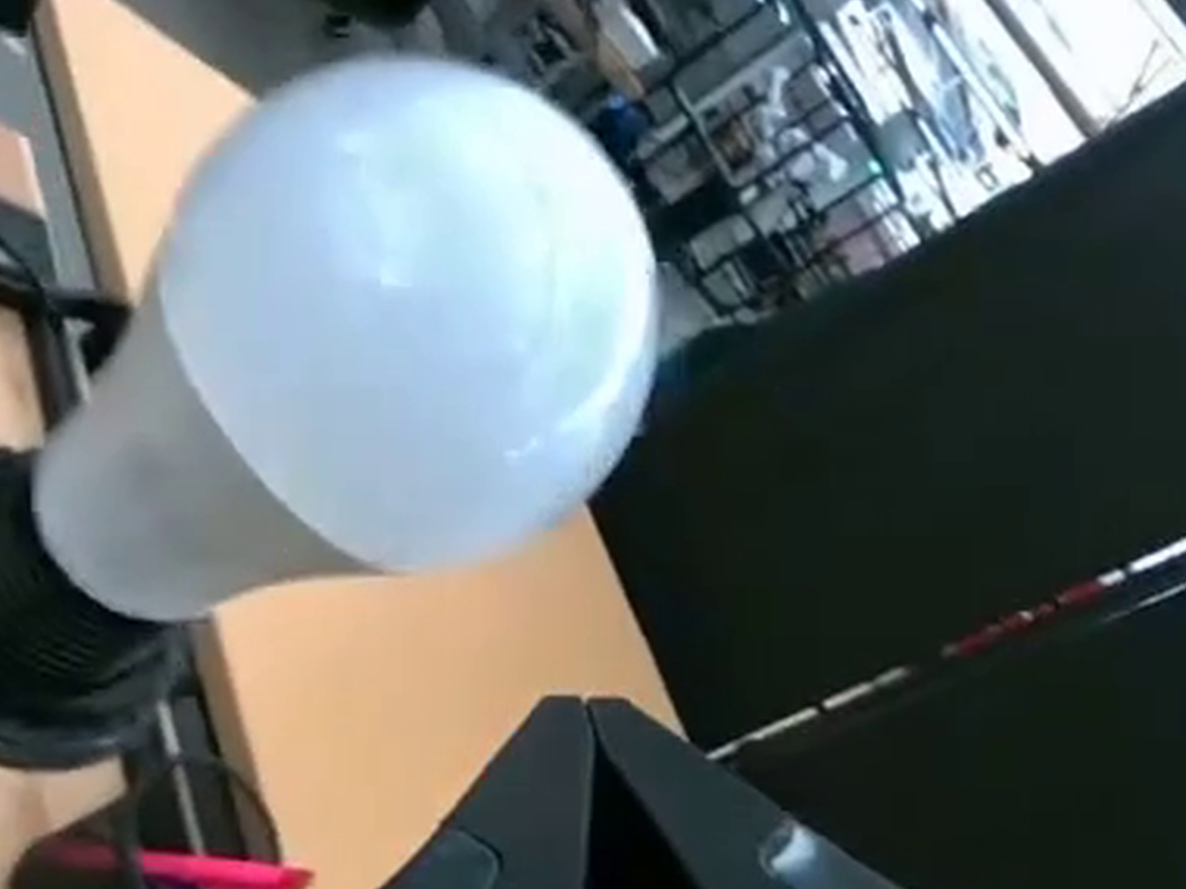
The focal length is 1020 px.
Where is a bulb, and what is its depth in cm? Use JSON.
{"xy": [360, 413], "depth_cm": 11.0}
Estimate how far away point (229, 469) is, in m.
0.12
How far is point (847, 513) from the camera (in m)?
1.22
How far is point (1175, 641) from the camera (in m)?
1.01
